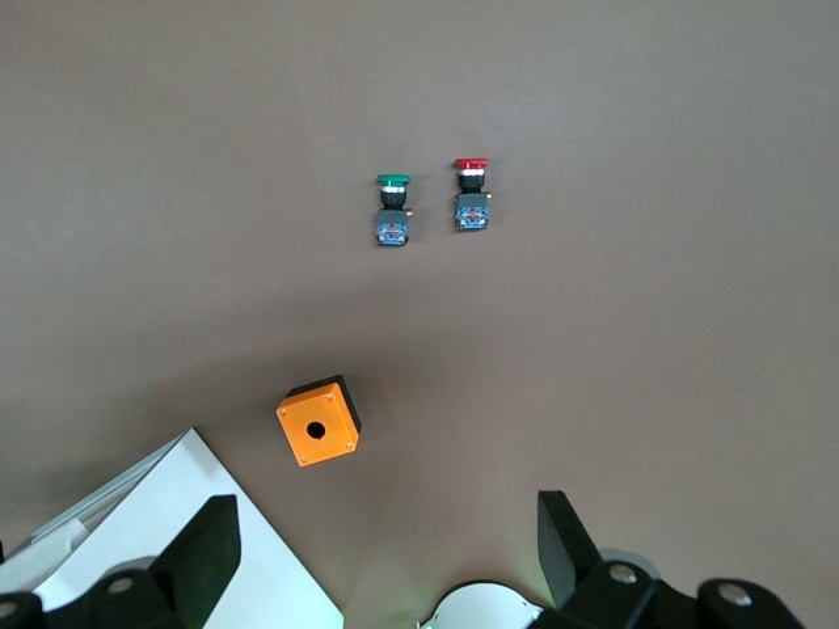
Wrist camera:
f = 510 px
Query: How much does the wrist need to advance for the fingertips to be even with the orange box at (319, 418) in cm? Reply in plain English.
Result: The forward distance from the fingertips along the gripper's axis to the orange box at (319, 418) is 41.5 centimeters.
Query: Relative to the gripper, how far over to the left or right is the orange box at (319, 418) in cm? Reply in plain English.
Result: With respect to the gripper tips, the lateral displacement of the orange box at (319, 418) is 10.5 centimeters to the left.
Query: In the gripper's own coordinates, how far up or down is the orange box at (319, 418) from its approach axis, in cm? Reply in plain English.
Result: In the end effector's frame, the vertical correction needed to align with the orange box at (319, 418) is 10.7 centimeters down.
